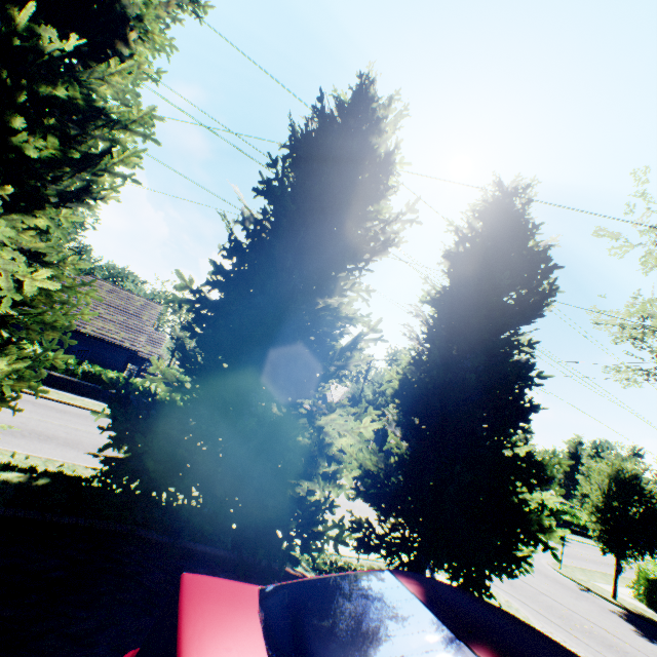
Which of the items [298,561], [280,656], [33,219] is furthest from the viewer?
[33,219]

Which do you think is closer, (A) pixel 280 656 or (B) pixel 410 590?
(A) pixel 280 656

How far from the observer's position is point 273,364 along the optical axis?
17.8ft

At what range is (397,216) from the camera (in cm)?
670

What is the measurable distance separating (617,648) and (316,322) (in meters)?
13.2

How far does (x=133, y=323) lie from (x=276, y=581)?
24519 mm

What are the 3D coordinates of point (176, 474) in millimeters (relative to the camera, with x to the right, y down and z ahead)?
(-2609, 2503, 5621)

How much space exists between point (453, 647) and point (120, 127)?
7.41 meters

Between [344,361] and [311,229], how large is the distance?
9.13 feet

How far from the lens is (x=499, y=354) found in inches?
331

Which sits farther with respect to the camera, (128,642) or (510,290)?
(510,290)

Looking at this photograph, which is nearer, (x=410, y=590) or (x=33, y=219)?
(x=410, y=590)

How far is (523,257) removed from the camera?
9.59 meters

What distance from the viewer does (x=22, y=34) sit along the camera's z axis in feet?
13.4

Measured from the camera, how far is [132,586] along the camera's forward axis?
327cm

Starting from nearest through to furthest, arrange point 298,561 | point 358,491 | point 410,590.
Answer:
point 410,590, point 298,561, point 358,491

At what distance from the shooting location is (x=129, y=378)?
17.9 ft

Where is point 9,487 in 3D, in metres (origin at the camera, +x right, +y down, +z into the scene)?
(-3.85, 1.92, 3.97)

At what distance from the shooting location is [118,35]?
534cm

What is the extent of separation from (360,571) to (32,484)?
4442mm

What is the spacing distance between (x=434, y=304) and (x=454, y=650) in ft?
28.1

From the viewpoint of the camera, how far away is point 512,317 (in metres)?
9.30

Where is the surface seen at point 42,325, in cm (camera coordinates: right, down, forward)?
(-489, -4, 562)
